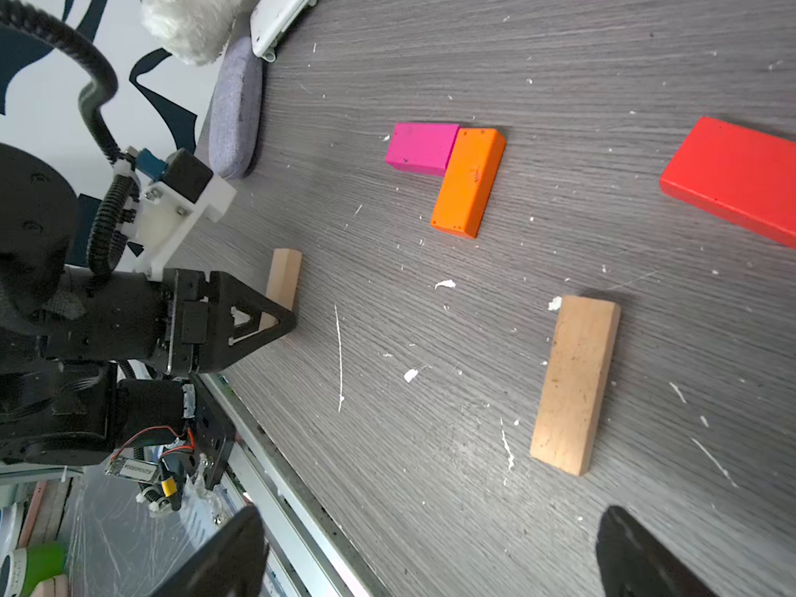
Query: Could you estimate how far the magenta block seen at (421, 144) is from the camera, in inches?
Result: 10.4 in
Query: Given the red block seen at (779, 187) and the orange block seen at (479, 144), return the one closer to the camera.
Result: the red block
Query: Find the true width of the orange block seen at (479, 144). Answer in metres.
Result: 0.031 m
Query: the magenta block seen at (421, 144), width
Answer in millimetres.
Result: 32 mm
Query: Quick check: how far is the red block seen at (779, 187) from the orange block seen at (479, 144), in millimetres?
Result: 146 mm
